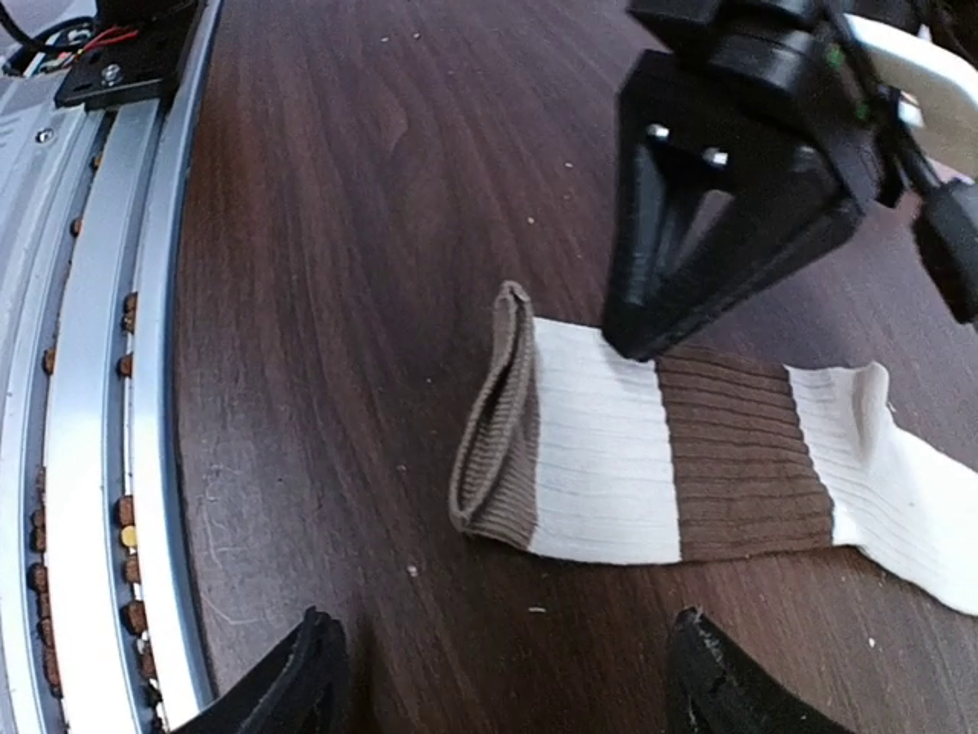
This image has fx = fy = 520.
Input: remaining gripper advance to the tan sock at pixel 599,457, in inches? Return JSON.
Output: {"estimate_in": 2.6}
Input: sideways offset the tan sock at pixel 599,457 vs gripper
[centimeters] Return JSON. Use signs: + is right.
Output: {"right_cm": 2.9}
